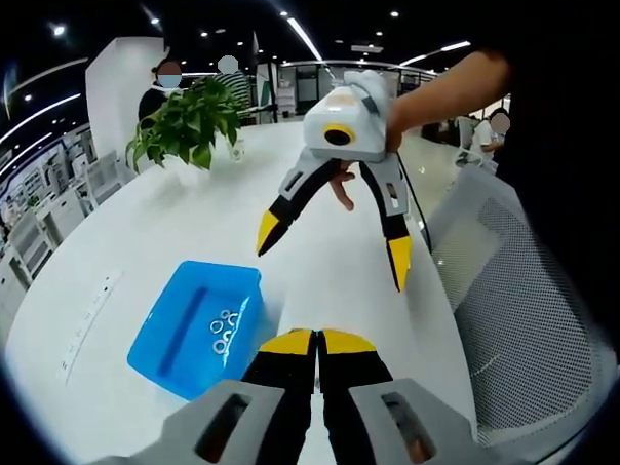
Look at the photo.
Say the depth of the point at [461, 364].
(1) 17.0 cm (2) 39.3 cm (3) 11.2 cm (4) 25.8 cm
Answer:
(1) 17.0 cm
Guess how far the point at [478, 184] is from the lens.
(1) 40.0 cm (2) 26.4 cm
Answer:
(2) 26.4 cm
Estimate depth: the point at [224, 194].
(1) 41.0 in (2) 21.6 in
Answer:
(2) 21.6 in
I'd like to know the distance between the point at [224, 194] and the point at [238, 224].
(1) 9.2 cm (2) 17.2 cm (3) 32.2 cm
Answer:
(2) 17.2 cm
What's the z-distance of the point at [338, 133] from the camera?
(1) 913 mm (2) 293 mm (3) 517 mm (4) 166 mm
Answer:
(4) 166 mm
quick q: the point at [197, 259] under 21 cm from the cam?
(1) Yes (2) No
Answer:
(2) No
